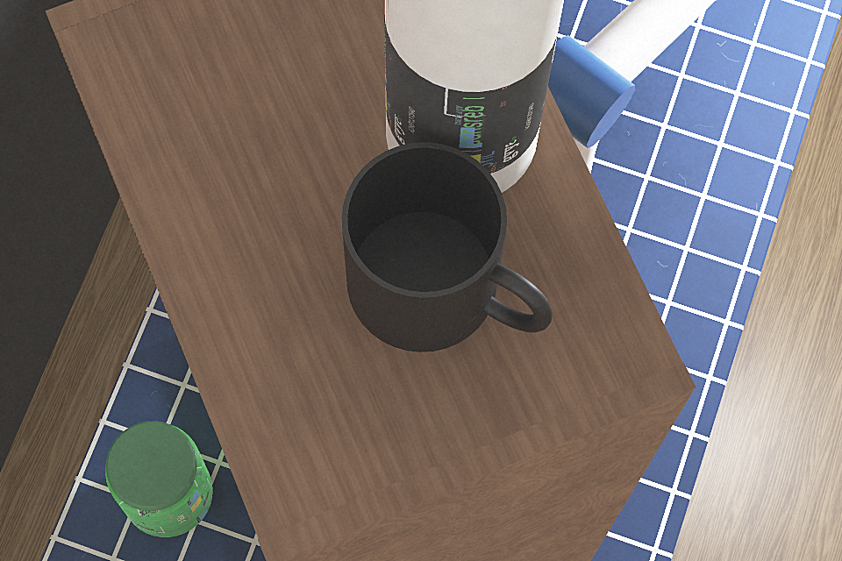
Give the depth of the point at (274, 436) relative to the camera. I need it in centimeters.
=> About 100.6 centimeters.
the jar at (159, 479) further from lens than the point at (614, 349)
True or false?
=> True.
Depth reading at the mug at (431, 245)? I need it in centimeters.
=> Looks like 103.7 centimeters.
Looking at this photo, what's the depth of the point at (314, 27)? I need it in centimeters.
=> Approximately 108.3 centimeters.
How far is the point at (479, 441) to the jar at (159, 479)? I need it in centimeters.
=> 61.0 centimeters or so.
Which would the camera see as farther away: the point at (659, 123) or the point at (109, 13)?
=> It would be the point at (659, 123).
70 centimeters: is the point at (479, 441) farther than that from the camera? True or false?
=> True.
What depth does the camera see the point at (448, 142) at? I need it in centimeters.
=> The camera is 96.7 centimeters from the point at (448, 142).
